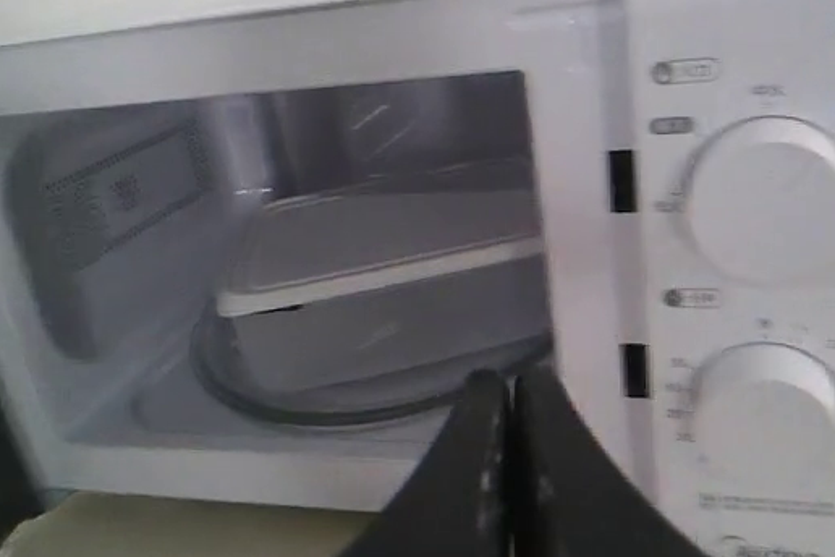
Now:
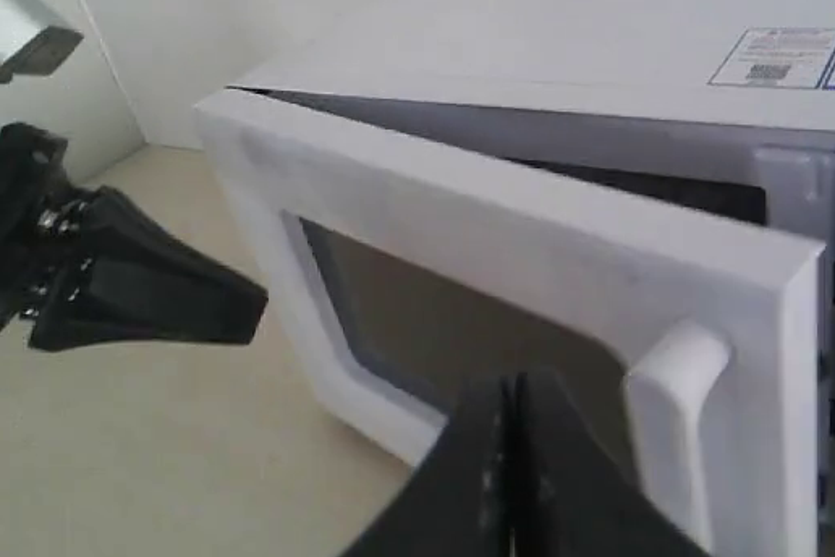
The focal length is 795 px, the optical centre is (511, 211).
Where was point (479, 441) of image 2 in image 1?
on the gripper
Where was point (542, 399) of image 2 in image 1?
on the gripper
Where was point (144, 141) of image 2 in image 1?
out of view
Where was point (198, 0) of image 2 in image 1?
out of view
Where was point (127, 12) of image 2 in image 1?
out of view
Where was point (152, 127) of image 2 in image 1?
out of view
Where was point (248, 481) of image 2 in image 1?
out of view
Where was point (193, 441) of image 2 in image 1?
out of view
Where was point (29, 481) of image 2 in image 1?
out of view
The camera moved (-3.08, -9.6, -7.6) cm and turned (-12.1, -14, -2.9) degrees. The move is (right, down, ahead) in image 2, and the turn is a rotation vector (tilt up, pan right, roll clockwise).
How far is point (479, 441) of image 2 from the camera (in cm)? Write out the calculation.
Match in image 1: it moves with the camera, so can't triangulate
Depth ≈ 9.3 cm
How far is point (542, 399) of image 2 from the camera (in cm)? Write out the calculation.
Match in image 1: it moves with the camera, so can't triangulate
Depth ≈ 10.7 cm
